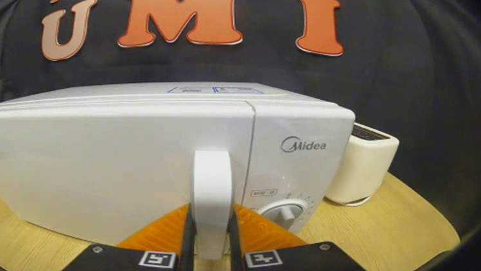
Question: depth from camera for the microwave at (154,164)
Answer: 5.5 inches.

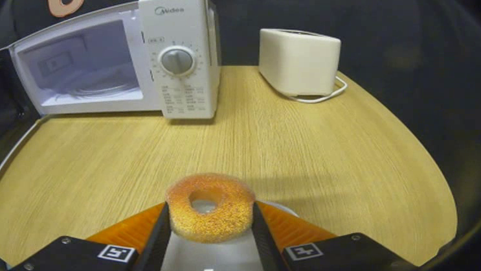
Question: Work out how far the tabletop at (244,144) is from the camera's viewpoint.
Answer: 11.4 inches.

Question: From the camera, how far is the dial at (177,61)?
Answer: 9.3 inches.

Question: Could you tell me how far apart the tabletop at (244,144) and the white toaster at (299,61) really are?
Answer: 7.9 inches.

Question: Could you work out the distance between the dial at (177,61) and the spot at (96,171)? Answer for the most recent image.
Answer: 7.8 inches.

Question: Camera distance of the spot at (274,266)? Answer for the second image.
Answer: 2.9 inches.

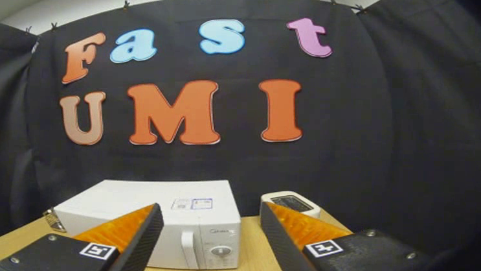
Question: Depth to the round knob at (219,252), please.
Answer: 14.6 inches.

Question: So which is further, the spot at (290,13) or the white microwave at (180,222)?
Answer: The spot at (290,13).

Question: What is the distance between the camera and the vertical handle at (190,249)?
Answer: 13.7 inches.

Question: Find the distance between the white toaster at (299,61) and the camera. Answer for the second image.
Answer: 13.6 inches.

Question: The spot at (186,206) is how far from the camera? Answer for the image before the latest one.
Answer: 5.3 inches.

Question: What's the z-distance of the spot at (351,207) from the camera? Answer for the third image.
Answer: 33.4 inches.

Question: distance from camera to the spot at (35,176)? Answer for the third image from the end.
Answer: 5.2 inches.

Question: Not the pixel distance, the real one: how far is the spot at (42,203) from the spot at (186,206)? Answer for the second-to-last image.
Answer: 8.8 inches.

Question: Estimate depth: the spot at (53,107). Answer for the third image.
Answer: 29.4 inches.

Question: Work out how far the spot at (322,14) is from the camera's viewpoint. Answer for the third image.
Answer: 32.3 inches.

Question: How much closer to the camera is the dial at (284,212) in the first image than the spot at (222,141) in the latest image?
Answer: 24.8 inches.

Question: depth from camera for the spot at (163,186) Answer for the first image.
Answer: 5.8 inches.

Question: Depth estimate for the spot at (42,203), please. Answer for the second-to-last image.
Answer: 6.7 inches.

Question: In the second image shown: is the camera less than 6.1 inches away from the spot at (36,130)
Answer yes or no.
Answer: No.

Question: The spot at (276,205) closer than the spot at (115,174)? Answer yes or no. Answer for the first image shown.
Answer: No.

